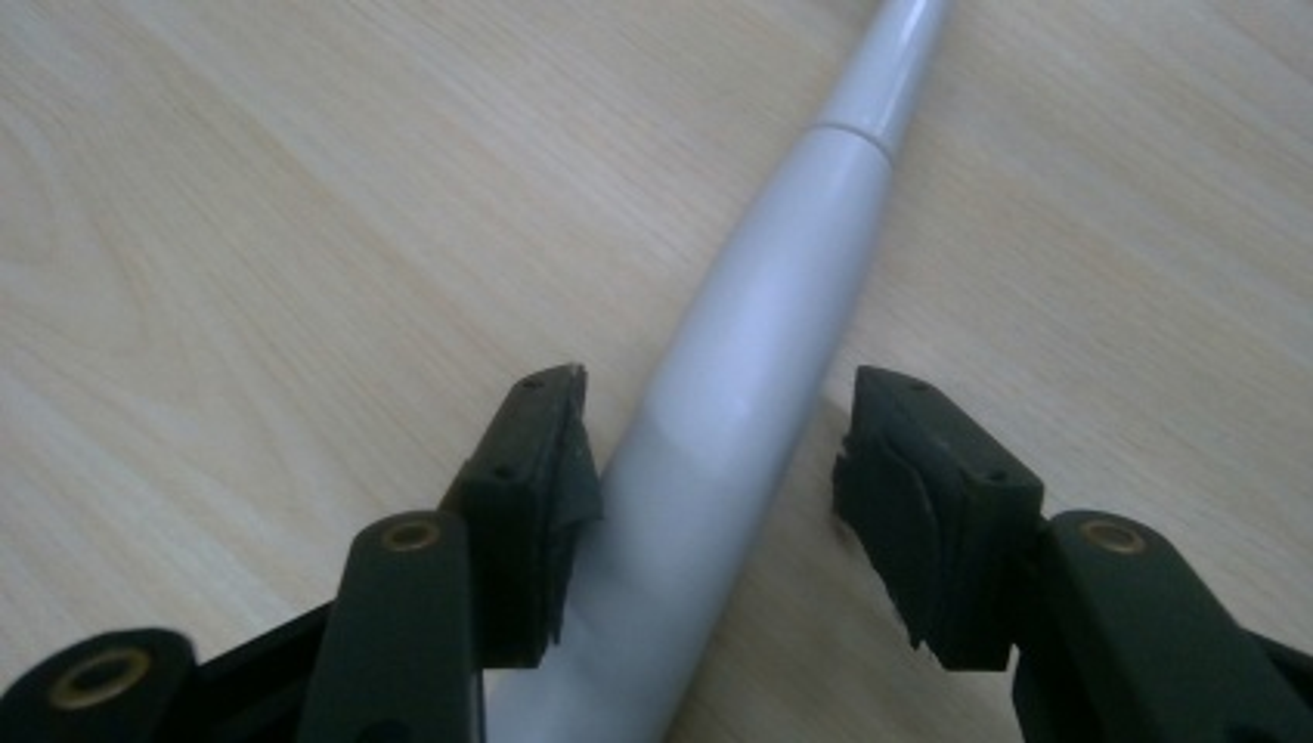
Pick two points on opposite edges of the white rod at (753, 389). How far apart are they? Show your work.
True size ≈ 2.5 cm
Edge pixels: (672, 348), (807, 417)
Size in the image = √((807 − 672)² + (417 − 348)²) = 152 px
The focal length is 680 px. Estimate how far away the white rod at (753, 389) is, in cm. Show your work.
Depth = focal length × true size / size in the image = 680 × 2.5 / 152 = 11.2 cm
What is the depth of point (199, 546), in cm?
12.5
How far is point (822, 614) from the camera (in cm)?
11.2
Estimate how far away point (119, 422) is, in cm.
13.1
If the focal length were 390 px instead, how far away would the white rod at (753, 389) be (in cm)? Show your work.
Depth = focal length × true size / size in the image = 390 × 2.5 / 152 = 6.4 cm
